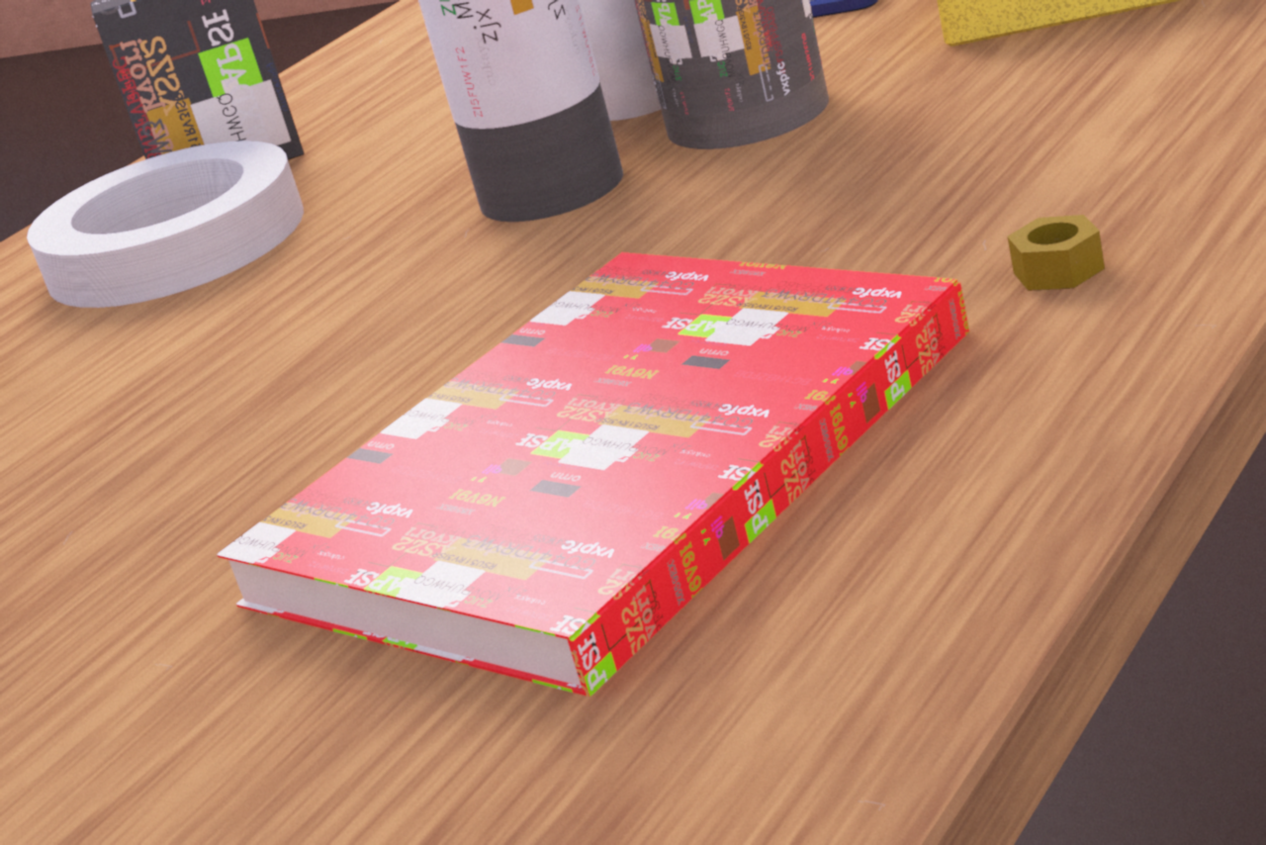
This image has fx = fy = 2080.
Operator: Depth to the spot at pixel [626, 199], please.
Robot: That's 81.4 cm.
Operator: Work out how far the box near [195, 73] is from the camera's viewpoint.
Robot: It's roughly 93.4 cm from the lens.
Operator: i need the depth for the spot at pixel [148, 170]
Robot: I'd say 91.7 cm.
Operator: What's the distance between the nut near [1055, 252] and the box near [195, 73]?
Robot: About 44.7 cm apart.
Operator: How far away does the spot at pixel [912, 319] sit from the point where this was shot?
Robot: The spot at pixel [912, 319] sits about 62.0 cm away.
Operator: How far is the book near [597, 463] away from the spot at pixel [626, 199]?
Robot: 24.8 cm
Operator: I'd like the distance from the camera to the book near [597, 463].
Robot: Looks like 58.7 cm.
